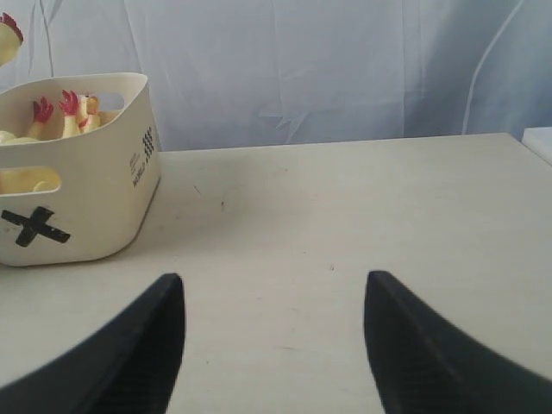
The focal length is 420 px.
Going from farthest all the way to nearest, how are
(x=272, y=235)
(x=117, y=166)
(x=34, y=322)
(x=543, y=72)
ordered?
(x=543, y=72), (x=272, y=235), (x=117, y=166), (x=34, y=322)

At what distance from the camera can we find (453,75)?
0.74 m

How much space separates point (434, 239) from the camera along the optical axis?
0.45m

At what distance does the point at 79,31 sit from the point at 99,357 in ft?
2.62

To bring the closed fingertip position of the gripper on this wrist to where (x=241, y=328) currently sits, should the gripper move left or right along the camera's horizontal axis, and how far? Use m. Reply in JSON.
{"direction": "left", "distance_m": 0.028}

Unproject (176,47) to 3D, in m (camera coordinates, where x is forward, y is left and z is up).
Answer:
(0.745, 0.172, 0.247)

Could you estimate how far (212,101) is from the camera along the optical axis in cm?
79.3

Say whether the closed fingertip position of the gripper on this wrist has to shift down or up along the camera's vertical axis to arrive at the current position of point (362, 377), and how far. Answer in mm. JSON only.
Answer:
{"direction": "down", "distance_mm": 104}

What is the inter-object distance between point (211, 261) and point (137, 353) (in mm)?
356

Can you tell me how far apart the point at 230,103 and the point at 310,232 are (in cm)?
40.3

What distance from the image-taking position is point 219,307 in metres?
0.38

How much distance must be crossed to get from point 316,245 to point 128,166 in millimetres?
216

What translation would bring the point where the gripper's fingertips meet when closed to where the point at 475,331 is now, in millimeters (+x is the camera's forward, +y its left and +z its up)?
(221, -160, -82)

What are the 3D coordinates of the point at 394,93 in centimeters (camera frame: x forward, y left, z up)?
(76.1, -21.3, 17.0)

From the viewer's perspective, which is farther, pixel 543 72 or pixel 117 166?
pixel 543 72

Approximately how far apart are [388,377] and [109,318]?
1.082ft

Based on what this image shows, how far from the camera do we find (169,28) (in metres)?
0.73

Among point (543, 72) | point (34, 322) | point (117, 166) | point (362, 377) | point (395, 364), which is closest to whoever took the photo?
point (395, 364)

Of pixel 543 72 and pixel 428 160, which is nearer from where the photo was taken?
pixel 428 160

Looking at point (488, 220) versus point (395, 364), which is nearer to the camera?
point (395, 364)

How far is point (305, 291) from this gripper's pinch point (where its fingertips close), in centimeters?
27.8

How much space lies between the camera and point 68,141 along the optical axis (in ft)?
1.22

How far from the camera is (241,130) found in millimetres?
821

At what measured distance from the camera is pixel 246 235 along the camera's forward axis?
1.544 ft

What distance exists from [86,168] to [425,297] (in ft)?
1.07

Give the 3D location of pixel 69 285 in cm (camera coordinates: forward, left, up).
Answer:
(41.5, 19.9, -9.3)

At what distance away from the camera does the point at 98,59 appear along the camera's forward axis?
0.77 m
